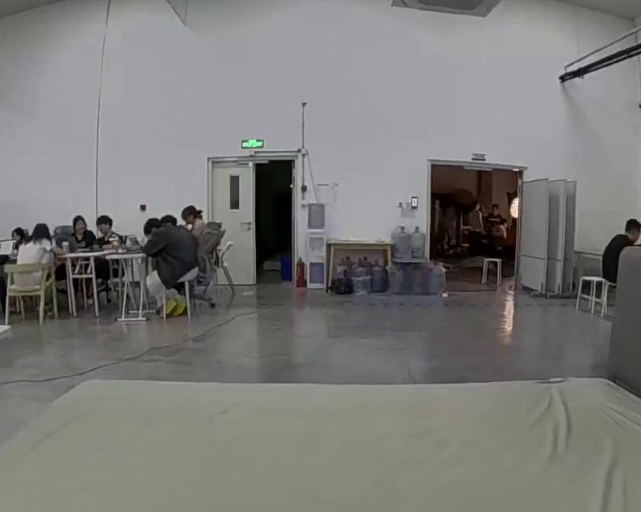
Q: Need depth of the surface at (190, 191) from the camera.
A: It's roughly 7063 mm from the lens.
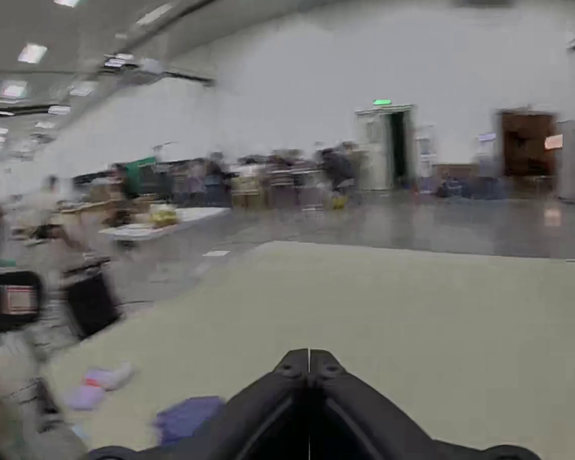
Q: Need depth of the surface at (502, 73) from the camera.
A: It's roughly 4766 mm from the lens.
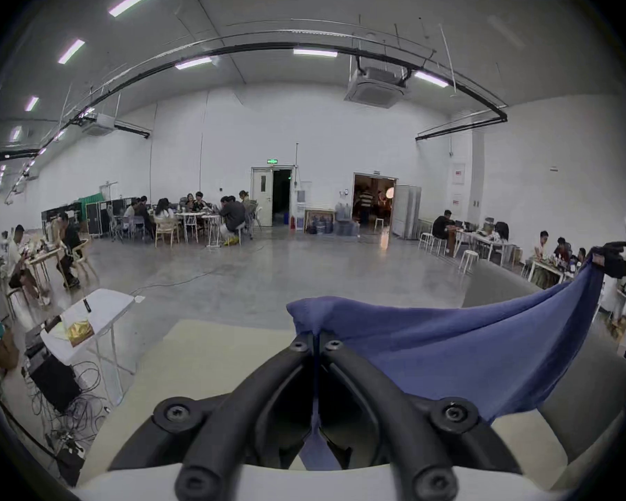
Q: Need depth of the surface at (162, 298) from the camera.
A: It's roughly 1977 mm from the lens.
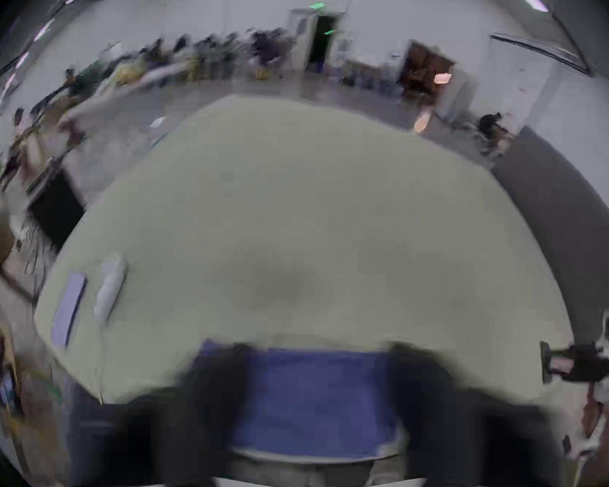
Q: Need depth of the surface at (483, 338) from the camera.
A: It's roughly 337 mm from the lens.
